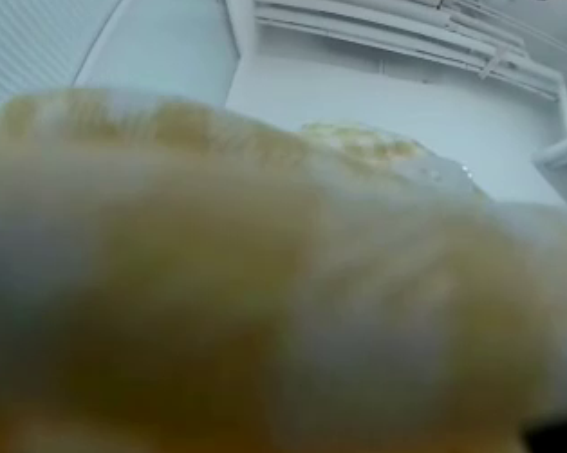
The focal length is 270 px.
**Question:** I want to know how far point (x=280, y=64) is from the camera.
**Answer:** Roughly 204cm

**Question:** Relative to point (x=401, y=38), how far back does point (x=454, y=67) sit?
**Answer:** Roughly 34cm

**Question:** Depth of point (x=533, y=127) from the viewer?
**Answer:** Roughly 185cm

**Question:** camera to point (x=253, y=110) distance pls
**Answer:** Roughly 198cm

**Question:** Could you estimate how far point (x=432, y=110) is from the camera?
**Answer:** Roughly 193cm

